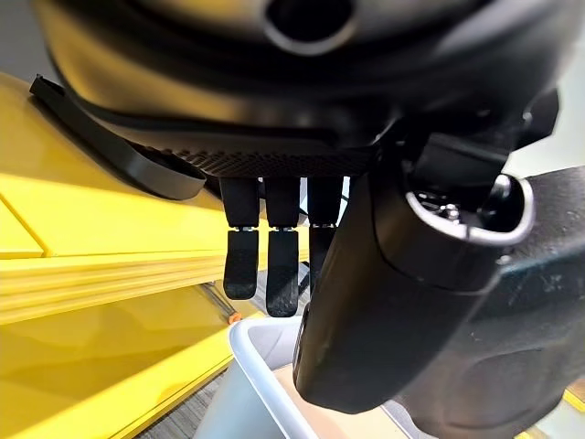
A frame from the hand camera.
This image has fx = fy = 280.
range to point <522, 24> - 4 cm
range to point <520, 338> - 7 cm
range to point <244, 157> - 8 cm
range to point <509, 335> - 7 cm
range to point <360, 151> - 6 cm
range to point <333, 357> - 7 cm
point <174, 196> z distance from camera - 37 cm
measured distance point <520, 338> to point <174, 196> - 38 cm
